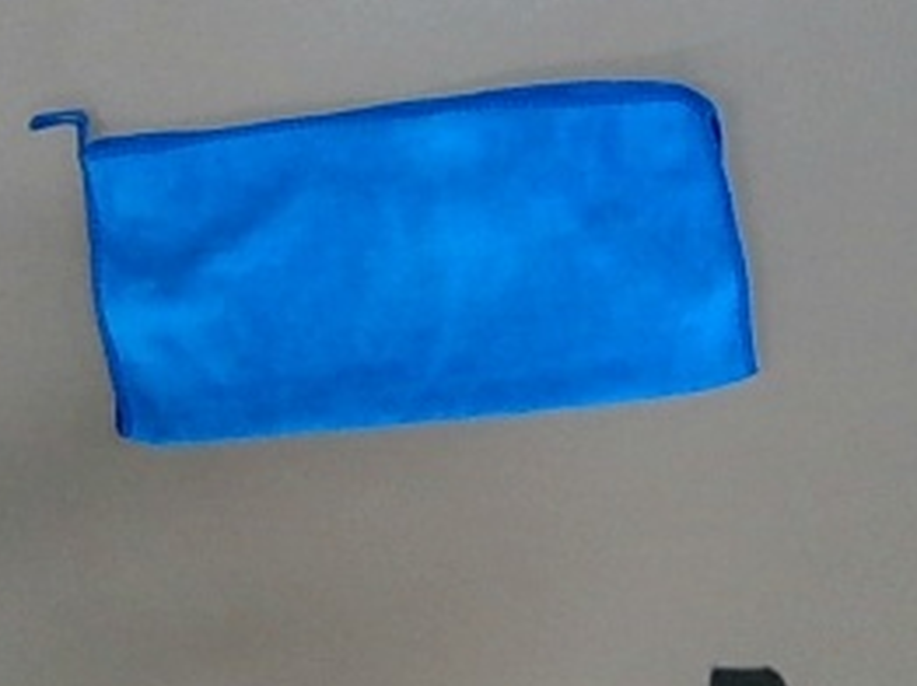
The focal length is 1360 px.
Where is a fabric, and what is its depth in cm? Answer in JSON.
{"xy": [512, 250], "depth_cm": 62.5}
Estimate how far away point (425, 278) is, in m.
0.628
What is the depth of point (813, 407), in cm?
63.7
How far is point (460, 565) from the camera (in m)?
0.655
